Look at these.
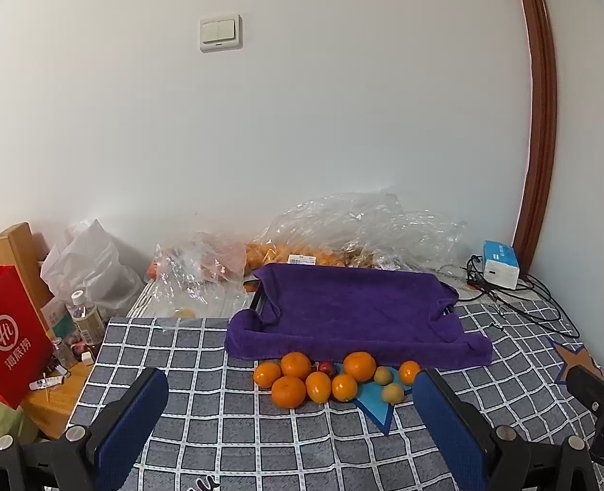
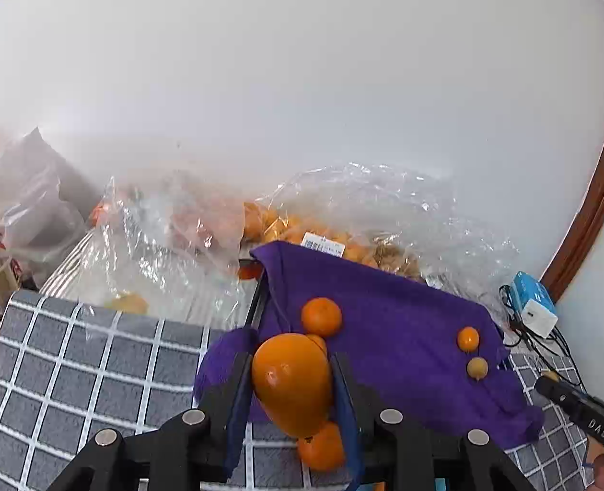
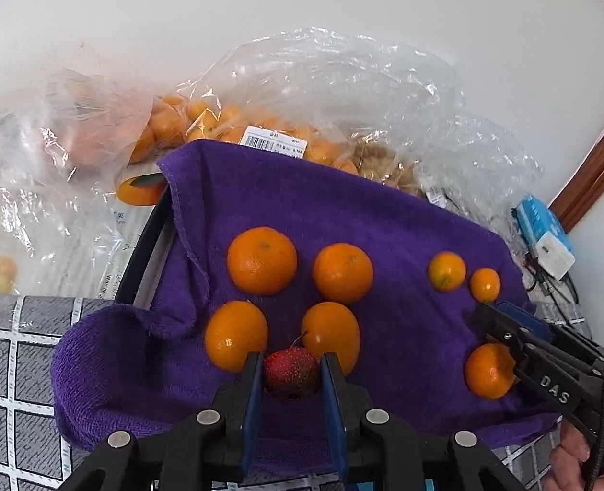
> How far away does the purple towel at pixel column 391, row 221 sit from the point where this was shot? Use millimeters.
256
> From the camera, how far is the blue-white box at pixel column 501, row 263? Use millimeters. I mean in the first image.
553
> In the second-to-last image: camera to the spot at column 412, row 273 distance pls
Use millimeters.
395
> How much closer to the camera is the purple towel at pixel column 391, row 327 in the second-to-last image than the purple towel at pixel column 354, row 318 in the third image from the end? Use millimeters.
132
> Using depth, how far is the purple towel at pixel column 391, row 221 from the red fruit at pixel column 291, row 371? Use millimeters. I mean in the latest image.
187
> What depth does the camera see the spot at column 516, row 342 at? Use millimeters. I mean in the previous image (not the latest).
389
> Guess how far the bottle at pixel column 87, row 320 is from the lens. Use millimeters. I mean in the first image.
451
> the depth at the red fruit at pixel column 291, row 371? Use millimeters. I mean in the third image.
103
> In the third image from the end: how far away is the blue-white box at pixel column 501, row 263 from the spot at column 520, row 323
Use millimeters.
154
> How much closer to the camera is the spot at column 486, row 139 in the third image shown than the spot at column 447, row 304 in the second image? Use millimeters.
77
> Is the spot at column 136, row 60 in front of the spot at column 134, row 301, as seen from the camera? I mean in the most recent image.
No.
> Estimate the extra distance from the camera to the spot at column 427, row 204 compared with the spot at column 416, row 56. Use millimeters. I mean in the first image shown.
135
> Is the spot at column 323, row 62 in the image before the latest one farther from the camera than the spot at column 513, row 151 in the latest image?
Yes.
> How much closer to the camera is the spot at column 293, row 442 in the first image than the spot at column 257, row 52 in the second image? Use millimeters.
96
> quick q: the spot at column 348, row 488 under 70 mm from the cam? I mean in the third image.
No.
